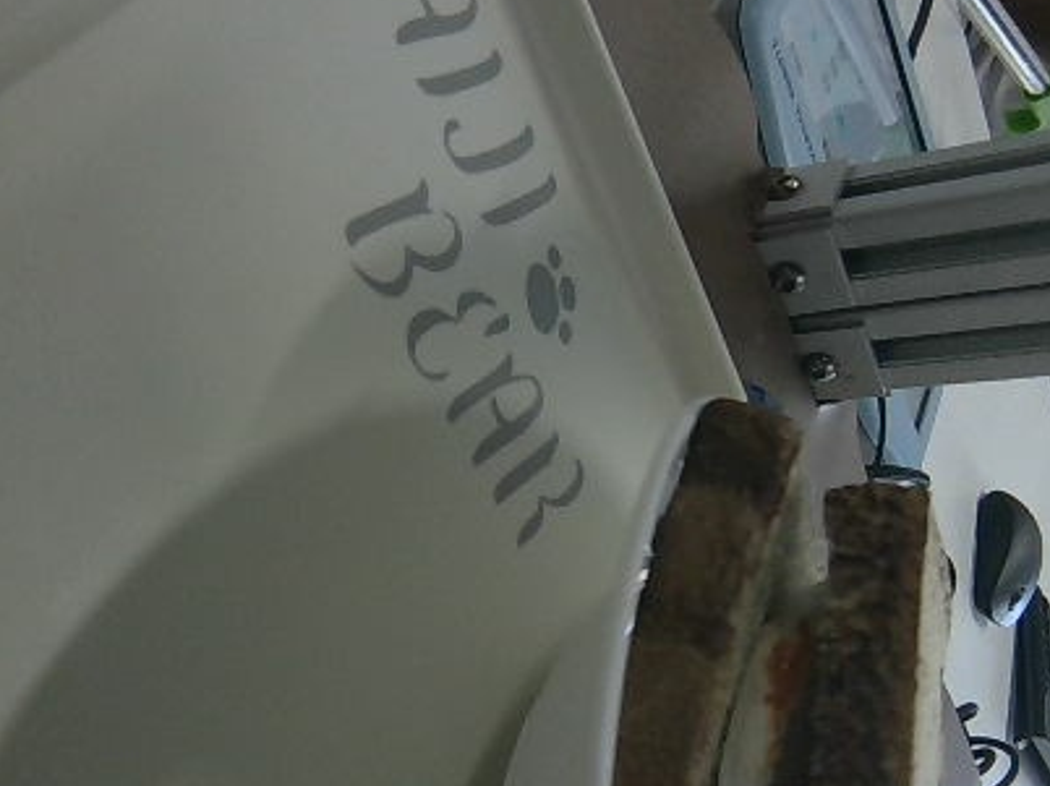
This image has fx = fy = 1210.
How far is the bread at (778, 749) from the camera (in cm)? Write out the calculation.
True size ≈ 4.7 cm
Endpoints: (618, 741), (933, 757)
Size in pixels = √((933 − 618)² + (757 − 741)²) = 315 px
Distance = focal length × true size / size in pixels = 1210 × 4.7 / 315 = 18.1 cm
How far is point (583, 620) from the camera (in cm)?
26.0
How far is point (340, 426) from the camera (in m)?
0.202
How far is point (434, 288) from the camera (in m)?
0.226
